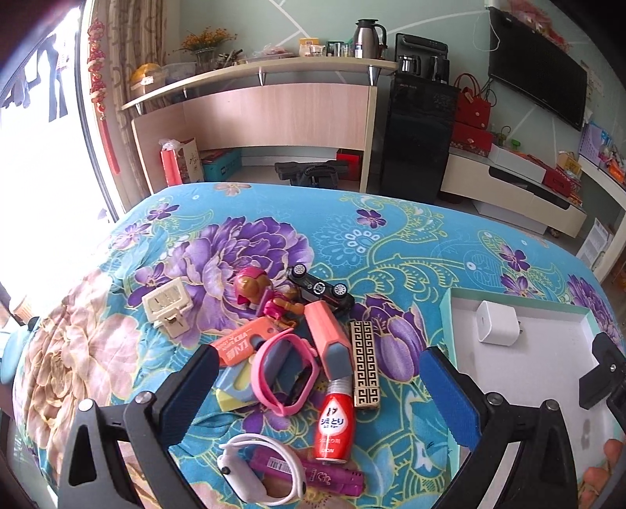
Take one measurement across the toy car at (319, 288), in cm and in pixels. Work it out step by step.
Physical size ~ 6.8 cm
Edges: (288, 273), (353, 305)
Size in the image = sqrt((353 - 288)**2 + (305 - 273)**2) = 72 px
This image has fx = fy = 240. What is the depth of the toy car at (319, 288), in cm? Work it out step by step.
Depth = focal length * physical size / size in the image = 240 * 6.8 / 72 = 22.7 cm
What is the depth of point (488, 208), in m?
1.165
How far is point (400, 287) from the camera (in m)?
0.255
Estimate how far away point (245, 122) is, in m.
1.196
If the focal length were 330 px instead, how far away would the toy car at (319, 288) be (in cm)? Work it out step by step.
Depth = focal length * physical size / size in the image = 330 * 6.8 / 72 = 31.2 cm
